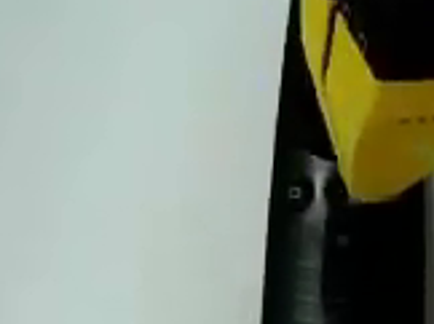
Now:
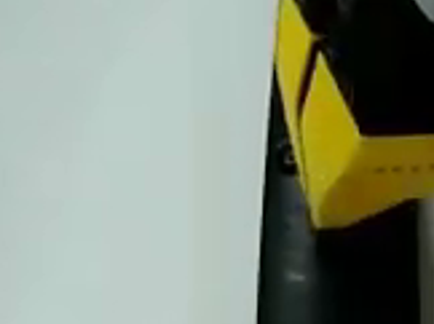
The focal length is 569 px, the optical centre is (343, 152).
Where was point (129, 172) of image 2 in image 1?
[132, 170]
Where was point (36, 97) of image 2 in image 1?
[38, 91]
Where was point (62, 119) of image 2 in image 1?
[65, 114]
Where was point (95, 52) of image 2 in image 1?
[99, 45]
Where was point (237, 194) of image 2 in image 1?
[242, 195]
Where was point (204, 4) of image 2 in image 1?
out of view
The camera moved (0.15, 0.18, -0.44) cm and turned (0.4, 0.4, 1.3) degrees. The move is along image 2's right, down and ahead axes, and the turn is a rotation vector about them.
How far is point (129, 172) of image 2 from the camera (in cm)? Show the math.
Same point in image 1: (132, 170)
Lens distortion: too large to triangulate
Estimated depth ~ 15.3 cm
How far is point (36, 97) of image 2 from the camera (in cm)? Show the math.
Same point in image 1: (38, 91)
Lens distortion: too large to triangulate
Estimated depth ~ 16.3 cm
